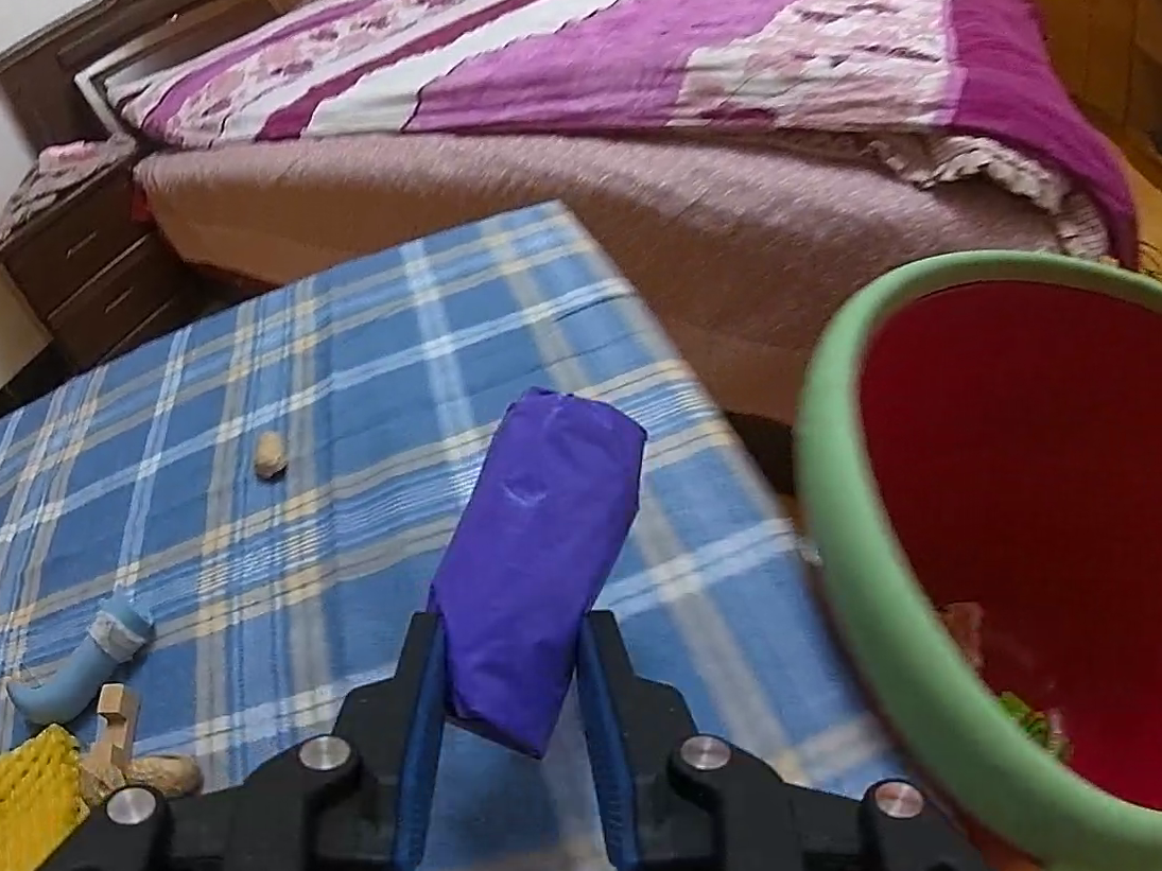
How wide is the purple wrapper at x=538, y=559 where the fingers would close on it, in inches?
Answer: Just about 1.2 in.
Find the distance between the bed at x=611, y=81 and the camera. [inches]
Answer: The depth is 26.0 in.
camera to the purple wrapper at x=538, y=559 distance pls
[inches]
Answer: It's roughly 4.8 in from the lens.
